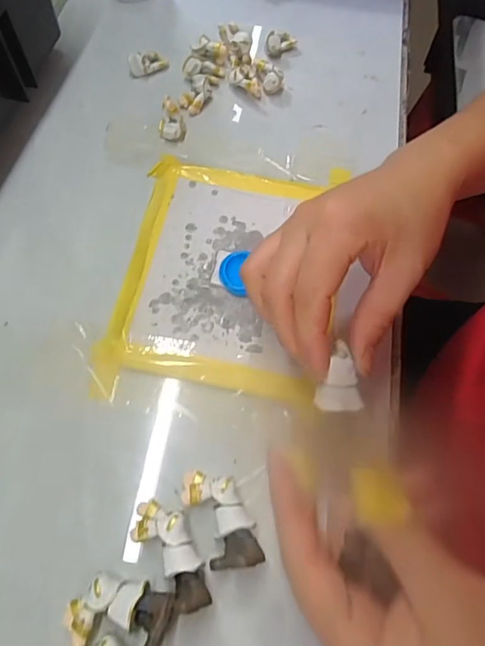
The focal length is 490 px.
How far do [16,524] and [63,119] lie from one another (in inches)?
10.60

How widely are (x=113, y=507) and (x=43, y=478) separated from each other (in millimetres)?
43

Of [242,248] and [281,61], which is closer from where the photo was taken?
[242,248]

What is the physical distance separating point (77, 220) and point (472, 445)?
31.0 centimetres

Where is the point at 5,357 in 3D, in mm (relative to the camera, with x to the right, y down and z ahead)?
(-145, 18, 306)

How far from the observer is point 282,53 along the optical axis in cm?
38.7

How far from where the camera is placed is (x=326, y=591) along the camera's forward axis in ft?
0.692

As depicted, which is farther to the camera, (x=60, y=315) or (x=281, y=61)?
(x=281, y=61)

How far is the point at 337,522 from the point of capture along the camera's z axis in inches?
9.70

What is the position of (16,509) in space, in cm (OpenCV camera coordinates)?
(-12.3, 9.5, 28.9)

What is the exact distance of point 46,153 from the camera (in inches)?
13.58

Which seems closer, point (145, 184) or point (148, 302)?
point (148, 302)

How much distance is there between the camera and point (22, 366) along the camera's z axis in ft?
1.002

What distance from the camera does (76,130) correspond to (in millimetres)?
354

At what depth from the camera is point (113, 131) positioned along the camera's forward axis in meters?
0.359

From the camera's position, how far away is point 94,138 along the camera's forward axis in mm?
356

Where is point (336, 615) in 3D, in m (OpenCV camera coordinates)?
(0.032, 0.099, 0.207)

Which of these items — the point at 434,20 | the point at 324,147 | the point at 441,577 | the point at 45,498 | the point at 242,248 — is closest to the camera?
the point at 441,577

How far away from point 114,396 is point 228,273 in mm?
100

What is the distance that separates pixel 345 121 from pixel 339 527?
27.6cm

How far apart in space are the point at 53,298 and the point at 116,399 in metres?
0.077

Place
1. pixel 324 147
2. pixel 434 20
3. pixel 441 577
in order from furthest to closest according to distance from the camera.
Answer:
1. pixel 434 20
2. pixel 324 147
3. pixel 441 577

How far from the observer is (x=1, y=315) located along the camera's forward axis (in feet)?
1.014
